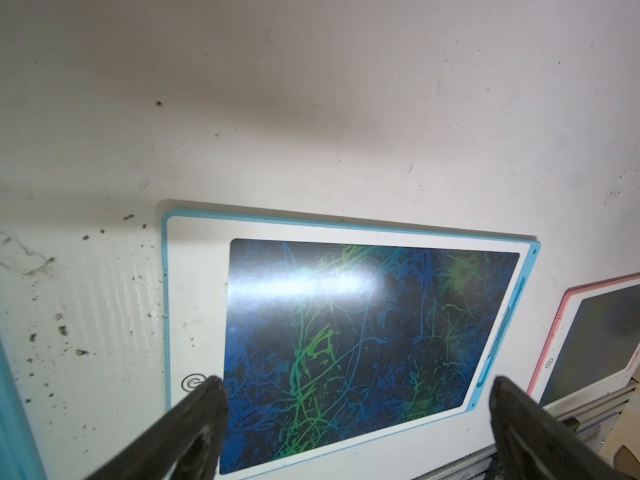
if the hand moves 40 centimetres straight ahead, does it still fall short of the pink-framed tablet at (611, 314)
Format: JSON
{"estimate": false}
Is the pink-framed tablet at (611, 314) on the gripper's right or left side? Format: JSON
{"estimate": "right"}
